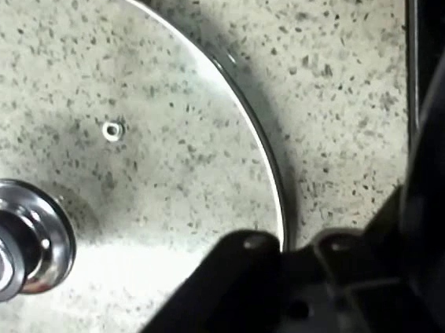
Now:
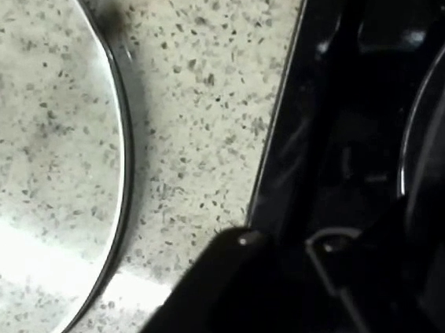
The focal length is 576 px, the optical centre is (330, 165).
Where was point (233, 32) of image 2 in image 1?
[336, 17]
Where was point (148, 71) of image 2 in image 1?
[267, 80]
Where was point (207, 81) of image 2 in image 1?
[325, 73]
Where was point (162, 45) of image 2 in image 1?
[271, 51]
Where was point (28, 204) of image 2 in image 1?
[196, 235]
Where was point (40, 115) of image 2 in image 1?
[181, 151]
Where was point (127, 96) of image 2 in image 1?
[254, 110]
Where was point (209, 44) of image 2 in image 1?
[316, 36]
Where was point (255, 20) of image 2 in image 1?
out of view
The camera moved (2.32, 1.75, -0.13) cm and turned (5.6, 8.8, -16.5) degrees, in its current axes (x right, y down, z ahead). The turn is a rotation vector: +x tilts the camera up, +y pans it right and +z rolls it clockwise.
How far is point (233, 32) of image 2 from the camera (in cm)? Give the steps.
Match in image 1: (336, 17)
Lens distortion: small
Corrected for the turn = (336, 17) rotated by (-5.6, -8.8, 16.5) degrees = (282, 70)
Shift in x = 282 - 233 = 49 px
Pixels from centre = 282 - 330 = -48 px
Depth = (focal length * move right - pixels from centre * move ahead) / shift = (576 * 2.32 - (-48) * (-0.13)) / 49 = (1336.32 - 6.24) / 49 = 1330.08 / 49 = 27.1 cm
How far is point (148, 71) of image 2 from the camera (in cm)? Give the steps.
Match in image 1: (267, 80)
Lens distortion: small
Corrected for the turn = (267, 80) rotated by (-5.6, -8.8, 16.5) degrees = (197, 107)
Shift in x = 197 - 148 = 49 px
Pixels from centre = 197 - 330 = -133 px
Depth = (focal length * move right - pixels from centre * move ahead) / shift = (576 * 2.32 - (-133) * (-0.13)) / 49 = (1336.32 - 17.29) / 49 = 1319.03 / 49 = 26.9 cm
